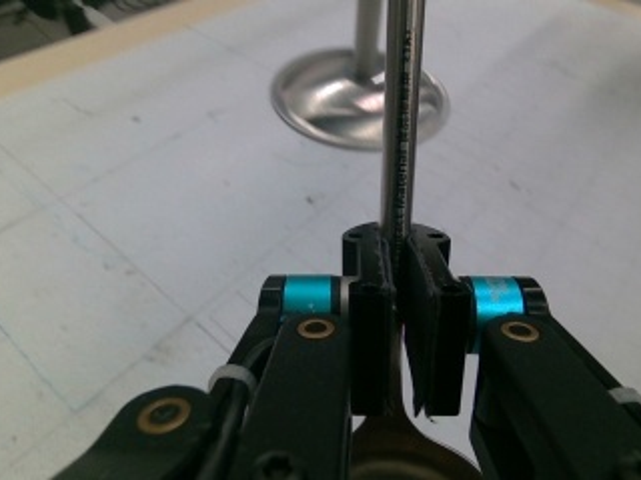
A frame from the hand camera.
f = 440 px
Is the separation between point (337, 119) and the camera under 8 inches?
no
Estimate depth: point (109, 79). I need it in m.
It's about 0.369 metres away.
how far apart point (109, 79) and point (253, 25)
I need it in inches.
Straight line: 6.1 inches.
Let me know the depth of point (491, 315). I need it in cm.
It's 7.6 centimetres away.
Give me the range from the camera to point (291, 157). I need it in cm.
Around 31.3 centimetres.
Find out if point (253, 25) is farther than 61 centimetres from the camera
no
